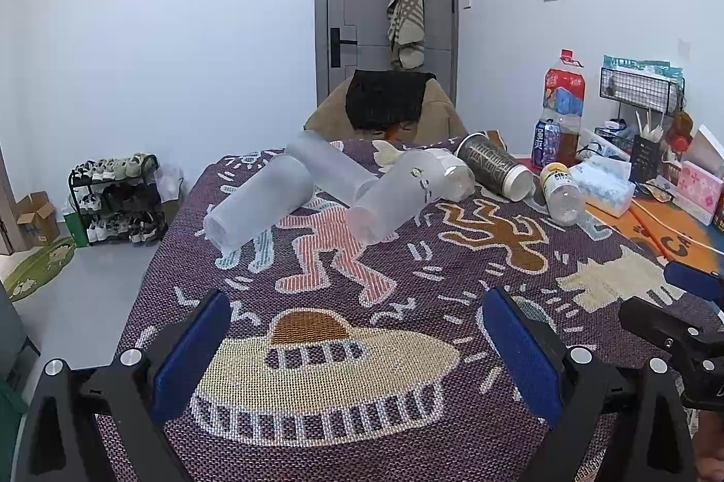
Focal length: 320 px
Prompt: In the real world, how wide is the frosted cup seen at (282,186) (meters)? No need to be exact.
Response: It's about 0.07 meters across.

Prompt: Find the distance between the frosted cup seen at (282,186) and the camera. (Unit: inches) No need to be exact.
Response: 17 inches, roughly.

